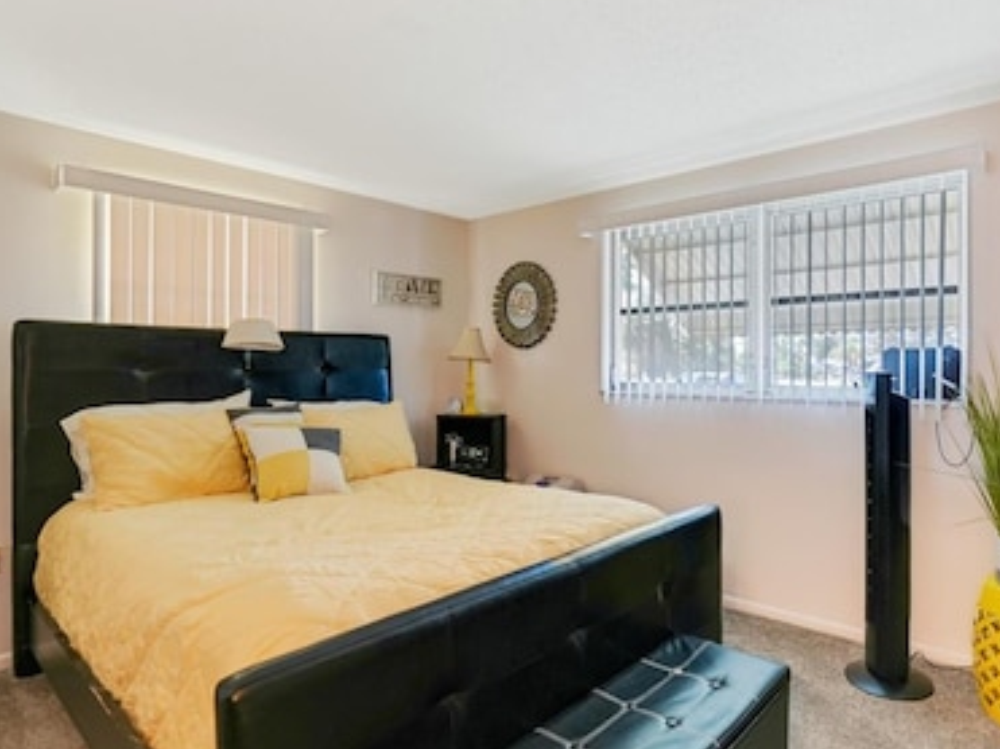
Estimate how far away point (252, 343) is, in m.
2.914
